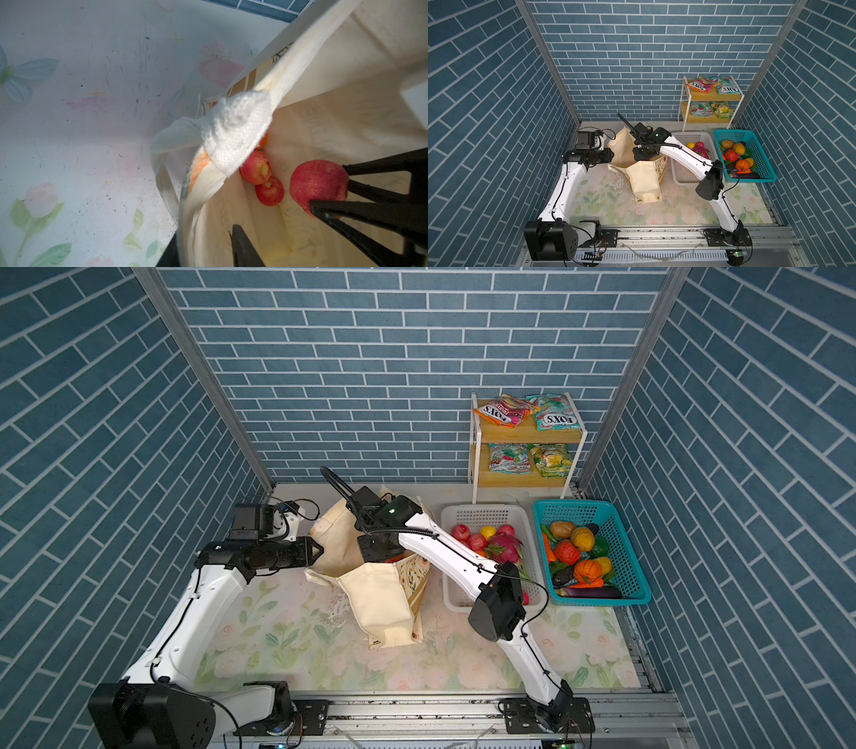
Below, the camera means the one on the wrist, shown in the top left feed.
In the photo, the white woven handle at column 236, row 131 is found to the right of the gripper.
